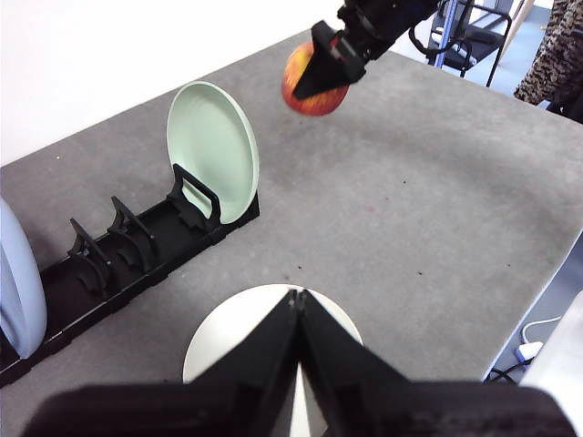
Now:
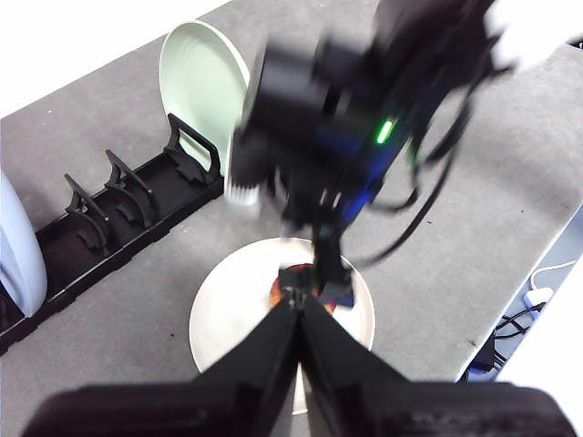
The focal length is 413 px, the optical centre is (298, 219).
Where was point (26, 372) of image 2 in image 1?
[17, 415]
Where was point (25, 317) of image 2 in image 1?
[20, 358]
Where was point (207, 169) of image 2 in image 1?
[207, 217]
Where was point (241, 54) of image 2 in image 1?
[244, 110]
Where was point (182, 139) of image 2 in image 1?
[185, 188]
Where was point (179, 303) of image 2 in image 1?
[174, 348]
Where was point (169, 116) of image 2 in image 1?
[174, 166]
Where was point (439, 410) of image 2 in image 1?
on the gripper
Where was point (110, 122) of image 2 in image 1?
[116, 169]
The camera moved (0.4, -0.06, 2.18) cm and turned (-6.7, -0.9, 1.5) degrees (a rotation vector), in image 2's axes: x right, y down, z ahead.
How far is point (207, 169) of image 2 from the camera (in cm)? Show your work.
Match in image 1: (207, 217)
Lens distortion: small
Corrected for the turn = (207, 217) rotated by (6.7, 0.9, -1.5) degrees = (213, 171)
Disparity in x = 213 - 207 = 6 px, too small to triangulate
Depth: about 58.8 cm
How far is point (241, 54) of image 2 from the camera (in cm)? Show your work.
Match in image 1: (244, 110)
Lens distortion: small
Corrected for the turn = (244, 110) rotated by (6.7, 0.9, -1.5) degrees = (245, 58)
Disparity in x = 245 - 241 = 4 px, too small to triangulate
Depth: about 79.2 cm
